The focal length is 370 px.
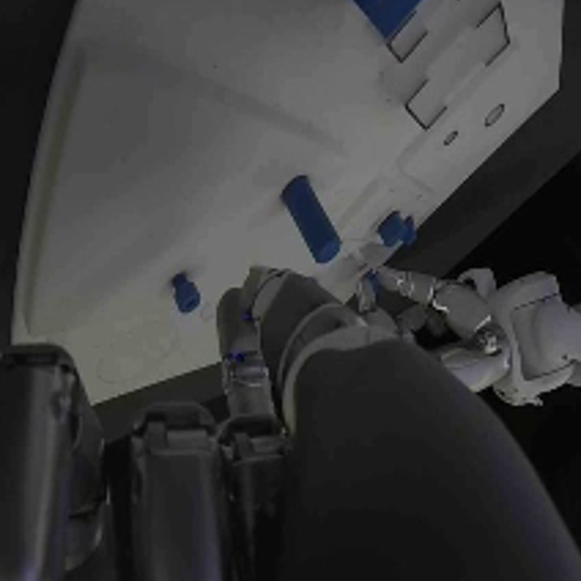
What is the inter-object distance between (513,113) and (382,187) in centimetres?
15.4

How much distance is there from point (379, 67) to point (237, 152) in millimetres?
84

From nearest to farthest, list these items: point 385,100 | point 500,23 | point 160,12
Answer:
point 160,12 < point 500,23 < point 385,100

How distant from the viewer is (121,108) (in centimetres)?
10.7

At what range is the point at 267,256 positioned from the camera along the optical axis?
23.6 cm

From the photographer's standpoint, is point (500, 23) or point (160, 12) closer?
point (160, 12)

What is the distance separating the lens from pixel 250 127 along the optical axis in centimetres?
14.9

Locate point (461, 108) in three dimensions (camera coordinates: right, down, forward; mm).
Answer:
(116, -108, 237)

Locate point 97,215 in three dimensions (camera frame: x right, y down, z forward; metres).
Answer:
(-0.071, -0.025, 0.129)

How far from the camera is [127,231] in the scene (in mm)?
146

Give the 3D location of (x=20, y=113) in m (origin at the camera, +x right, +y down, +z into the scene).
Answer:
(-0.086, -0.049, 0.100)

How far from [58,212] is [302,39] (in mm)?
105

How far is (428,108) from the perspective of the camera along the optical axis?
0.633 ft

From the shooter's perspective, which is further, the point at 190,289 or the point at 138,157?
the point at 190,289

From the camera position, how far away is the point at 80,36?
93mm

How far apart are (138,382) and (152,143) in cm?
19.6

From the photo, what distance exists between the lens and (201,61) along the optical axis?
0.12 metres

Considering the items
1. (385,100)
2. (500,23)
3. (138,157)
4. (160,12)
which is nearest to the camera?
(160,12)

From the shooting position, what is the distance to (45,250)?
12.2 cm

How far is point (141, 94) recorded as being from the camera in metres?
0.11

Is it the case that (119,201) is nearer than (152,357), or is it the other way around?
(119,201)

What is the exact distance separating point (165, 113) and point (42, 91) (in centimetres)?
4.1
